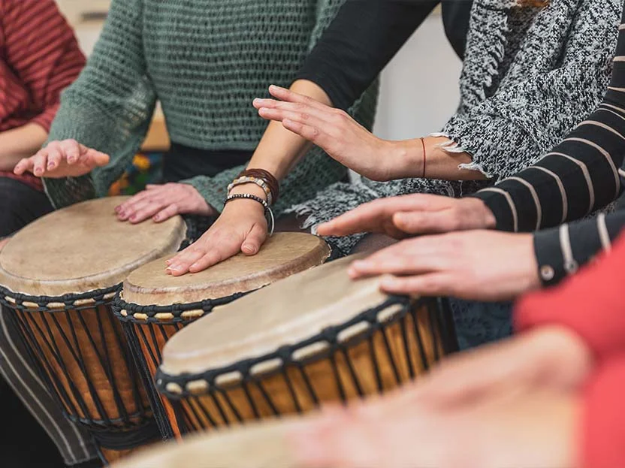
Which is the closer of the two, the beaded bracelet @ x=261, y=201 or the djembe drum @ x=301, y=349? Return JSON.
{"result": "djembe drum"}
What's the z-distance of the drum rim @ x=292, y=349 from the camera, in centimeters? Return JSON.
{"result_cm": 105.1}
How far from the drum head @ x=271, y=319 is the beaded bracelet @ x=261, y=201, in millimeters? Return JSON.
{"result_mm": 453}
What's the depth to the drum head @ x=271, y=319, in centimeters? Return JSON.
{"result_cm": 107.6}
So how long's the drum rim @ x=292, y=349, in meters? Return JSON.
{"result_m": 0.290}
